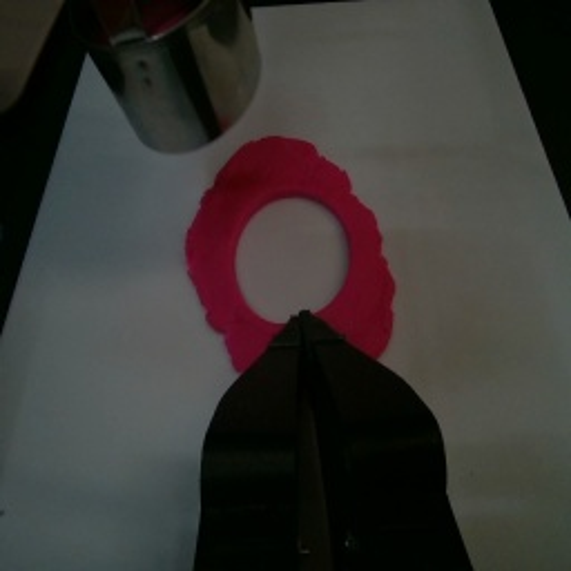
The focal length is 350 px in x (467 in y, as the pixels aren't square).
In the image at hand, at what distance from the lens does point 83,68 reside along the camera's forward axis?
0.713 feet

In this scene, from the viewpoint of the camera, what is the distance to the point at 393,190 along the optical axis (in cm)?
17.4

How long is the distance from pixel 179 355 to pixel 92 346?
41 mm

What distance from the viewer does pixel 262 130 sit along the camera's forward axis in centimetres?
19.1

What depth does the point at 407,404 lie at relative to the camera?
80 mm

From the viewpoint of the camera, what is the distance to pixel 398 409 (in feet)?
0.259

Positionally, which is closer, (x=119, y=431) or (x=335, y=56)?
(x=119, y=431)

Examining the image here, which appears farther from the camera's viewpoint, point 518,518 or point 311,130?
point 311,130

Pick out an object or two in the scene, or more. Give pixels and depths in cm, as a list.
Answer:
- dough (213, 257): 16.3 cm
- white board (90, 424): 14.4 cm

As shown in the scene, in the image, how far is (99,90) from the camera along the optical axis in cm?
21.0

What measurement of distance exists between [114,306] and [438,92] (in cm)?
19.1

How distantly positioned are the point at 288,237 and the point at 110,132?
0.384 ft

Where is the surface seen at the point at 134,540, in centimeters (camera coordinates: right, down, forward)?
(-5.6, 7.1, 12.9)

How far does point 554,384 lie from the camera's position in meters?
0.140

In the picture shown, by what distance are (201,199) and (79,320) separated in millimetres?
71

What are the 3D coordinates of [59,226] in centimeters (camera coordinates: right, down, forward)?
(-11.7, -2.3, 17.8)

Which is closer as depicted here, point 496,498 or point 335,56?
point 496,498

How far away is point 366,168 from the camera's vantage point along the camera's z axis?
17.9cm
